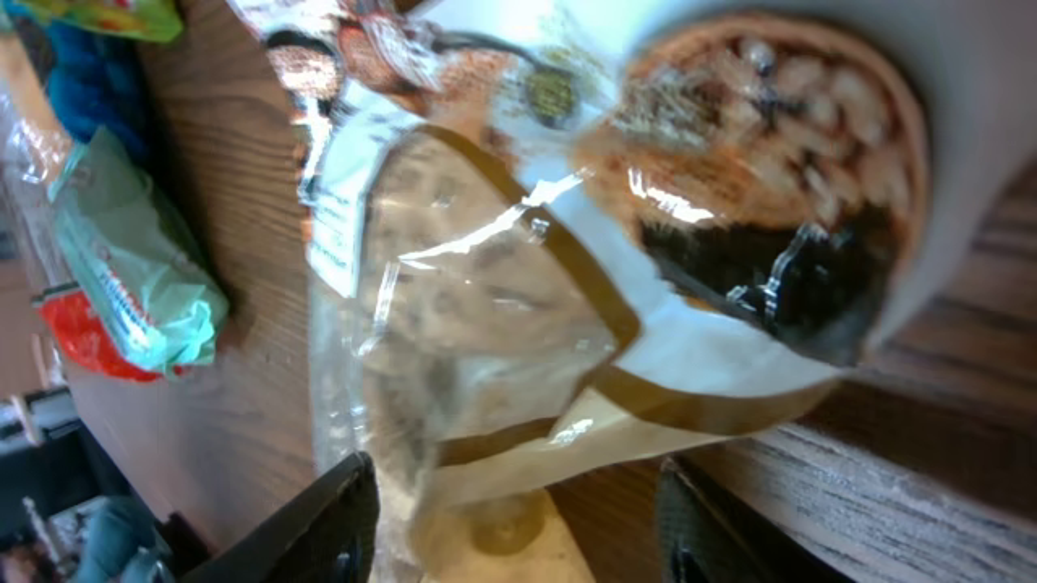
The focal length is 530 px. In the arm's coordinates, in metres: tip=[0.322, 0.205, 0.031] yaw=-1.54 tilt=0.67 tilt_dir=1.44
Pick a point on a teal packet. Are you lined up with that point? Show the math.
Teal packet: at (156, 297)
Where the gripper would land if lowered straight down: (589, 418)
Offset right in the image ≈ -0.214 m
Offset up in the image ≈ -0.015 m (as if seen from straight overhead; perspective puts the point's pixel above the landing spot)
Image right, in the arm's axes = (cos(yaw), sin(yaw)) = (cos(-1.54), sin(-1.54)) = (0.031, -1.000)
Image up, in the arm's axes = (-sin(yaw), cos(yaw)) = (1.000, 0.031)
Move = offset right × image right + offset up × image up = -0.214 × (0.031, -1.000) + (-0.015) × (1.000, 0.031) = (-0.022, 0.214) m
Goal = tip + move = (0.322, 0.205) + (-0.022, 0.214) = (0.300, 0.419) m
Distance to move = √((-0.022)² + 0.214²) = 0.215 m
Lined up (within 0.02 m)? 0.215 ≥ 0.02, so no
